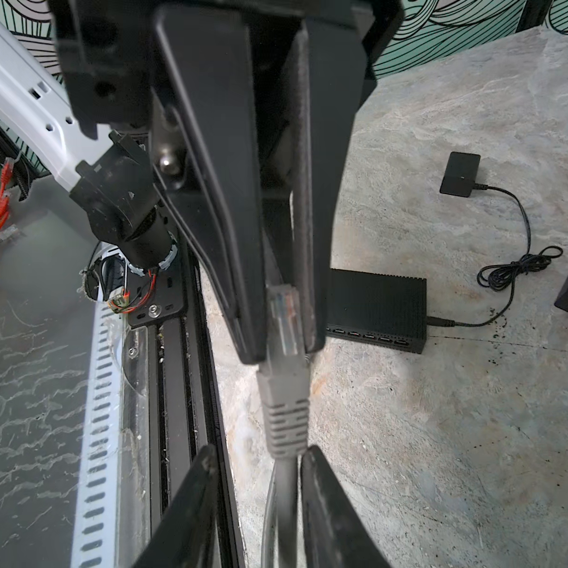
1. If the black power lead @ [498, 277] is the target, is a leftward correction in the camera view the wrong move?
yes
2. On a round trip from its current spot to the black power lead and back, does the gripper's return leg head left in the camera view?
yes
